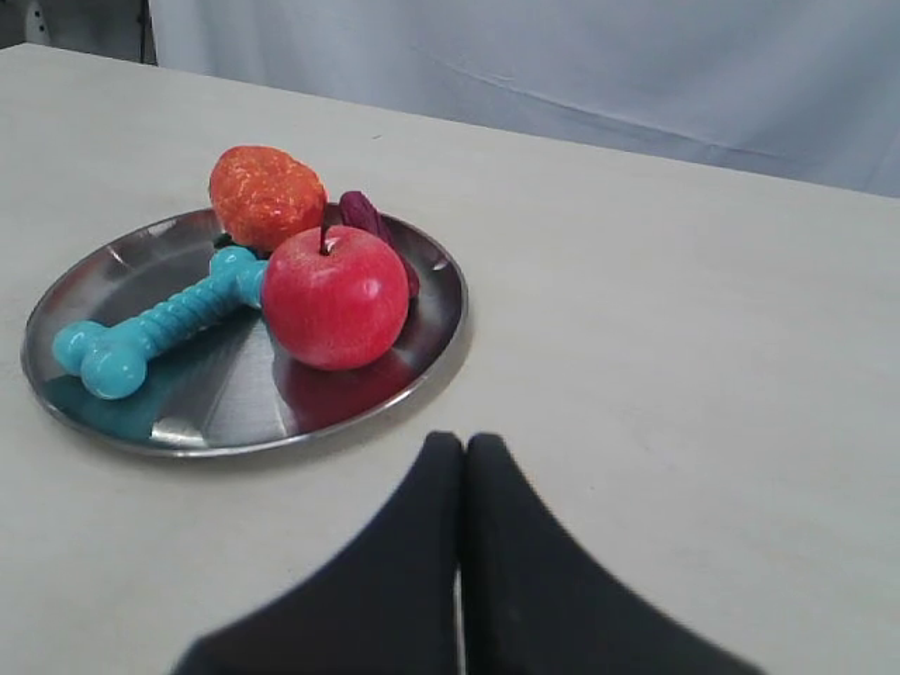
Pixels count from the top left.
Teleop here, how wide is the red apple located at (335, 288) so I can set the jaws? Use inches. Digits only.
3.1

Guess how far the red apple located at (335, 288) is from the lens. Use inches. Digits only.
14.4

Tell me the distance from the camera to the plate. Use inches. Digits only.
15.3

